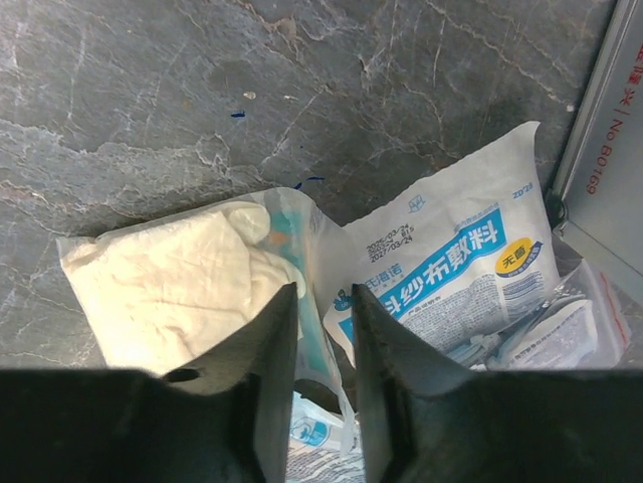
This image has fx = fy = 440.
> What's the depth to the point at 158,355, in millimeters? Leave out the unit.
165
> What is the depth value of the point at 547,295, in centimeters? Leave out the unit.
18
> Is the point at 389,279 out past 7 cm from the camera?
yes
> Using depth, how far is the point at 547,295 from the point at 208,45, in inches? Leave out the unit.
6
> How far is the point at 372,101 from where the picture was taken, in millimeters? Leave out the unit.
143
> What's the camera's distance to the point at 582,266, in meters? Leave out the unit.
0.17
